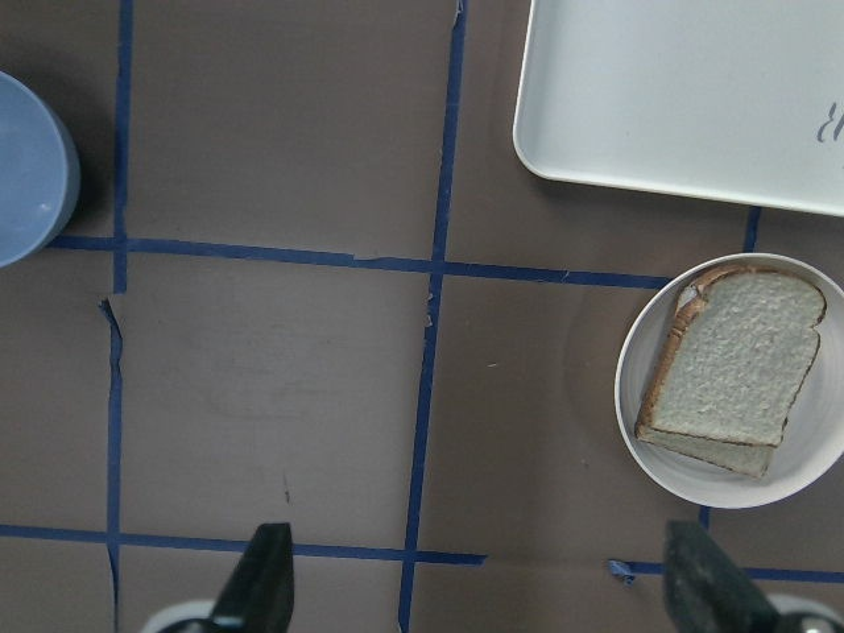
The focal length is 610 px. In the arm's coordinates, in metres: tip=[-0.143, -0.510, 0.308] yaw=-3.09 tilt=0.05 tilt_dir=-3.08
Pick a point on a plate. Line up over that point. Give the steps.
Plate: pixel (810, 449)
Spot straight below the gripper: (423, 346)
Offset right in the image ≈ 0.307 m
Offset up in the image ≈ -0.089 m
Image right, in the arm's axes = (cos(yaw), sin(yaw)) = (cos(-3.09), sin(-3.09)) = (-0.999, -0.052)
Image up, in the arm's axes = (-sin(yaw), cos(yaw)) = (0.052, -0.999)
Move = offset right * image right + offset up * image up = 0.307 * (-0.999, -0.052) + (-0.089) * (0.052, -0.999) = (-0.311, 0.073) m
Goal = tip + move = (-0.143, -0.510) + (-0.311, 0.073) = (-0.454, -0.437) m
Distance to move = sqrt((-0.311)^2 + 0.073^2) = 0.319 m
Lined up already (within 0.02 m)? 0.319 >= 0.02, so no
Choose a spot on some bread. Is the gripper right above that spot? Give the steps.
Bread: pixel (740, 350)
Spot straight below the gripper: (423, 346)
Offset right in the image ≈ 0.227 m
Offset up in the image ≈ -0.001 m
Image right, in the arm's axes = (cos(yaw), sin(yaw)) = (cos(-3.09), sin(-3.09)) = (-0.999, -0.052)
Image up, in the arm's axes = (-sin(yaw), cos(yaw)) = (0.052, -0.999)
Move = offset right * image right + offset up * image up = 0.227 * (-0.999, -0.052) + (-0.001) * (0.052, -0.999) = (-0.227, -0.011) m
Goal = tip + move = (-0.143, -0.510) + (-0.227, -0.011) = (-0.370, -0.521) m
Distance to move = sqrt((-0.227)^2 + (-0.011)^2) = 0.227 m
Lined up (within 0.02 m)? 0.227 >= 0.02, so no
